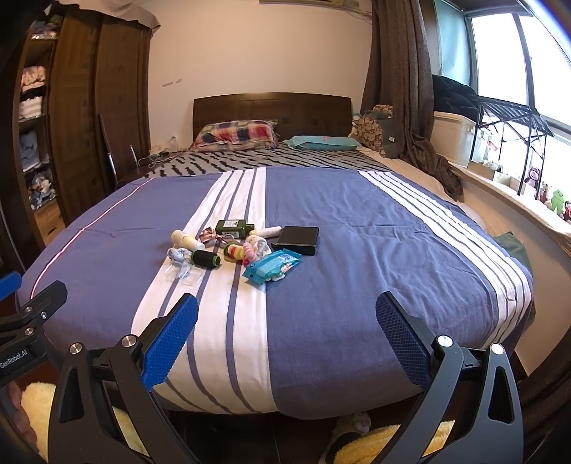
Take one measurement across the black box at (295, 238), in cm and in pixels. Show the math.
Physical span ~ 7.1 cm
Opposite edges: (279, 237), (316, 241)
Span in pixels = sqrt((316 - 279)**2 + (241 - 237)**2) = 37 px
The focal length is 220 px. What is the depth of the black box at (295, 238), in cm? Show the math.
Distance = focal length * physical span / span in pixels = 220 * 7.1 / 37 = 42.2 cm
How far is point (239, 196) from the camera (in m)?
0.676
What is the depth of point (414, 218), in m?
0.559
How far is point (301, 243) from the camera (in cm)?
39.5
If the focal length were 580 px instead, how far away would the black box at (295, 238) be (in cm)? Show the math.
Distance = focal length * physical span / span in pixels = 580 * 7.1 / 37 = 111.3 cm
